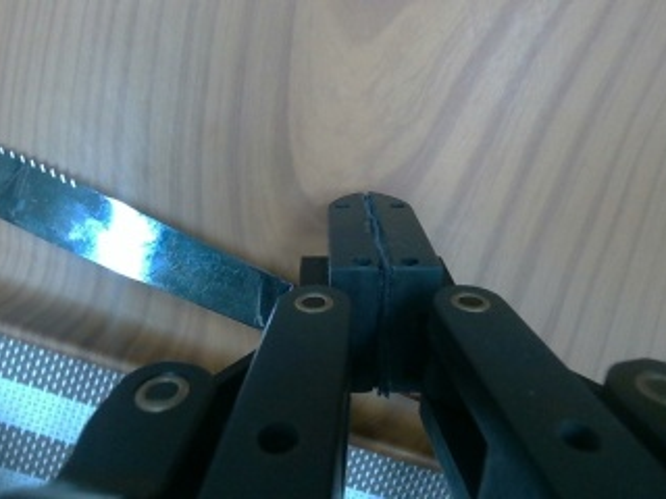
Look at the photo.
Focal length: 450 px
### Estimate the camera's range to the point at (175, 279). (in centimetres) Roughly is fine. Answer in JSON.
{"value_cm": 11}

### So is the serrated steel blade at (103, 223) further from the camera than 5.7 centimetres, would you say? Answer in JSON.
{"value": true}

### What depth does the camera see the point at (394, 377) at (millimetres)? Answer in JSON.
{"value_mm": 83}

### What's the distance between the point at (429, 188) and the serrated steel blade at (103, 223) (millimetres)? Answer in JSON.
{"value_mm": 78}

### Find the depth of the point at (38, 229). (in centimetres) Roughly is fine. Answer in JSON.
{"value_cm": 11}

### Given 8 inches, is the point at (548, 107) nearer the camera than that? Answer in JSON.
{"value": true}

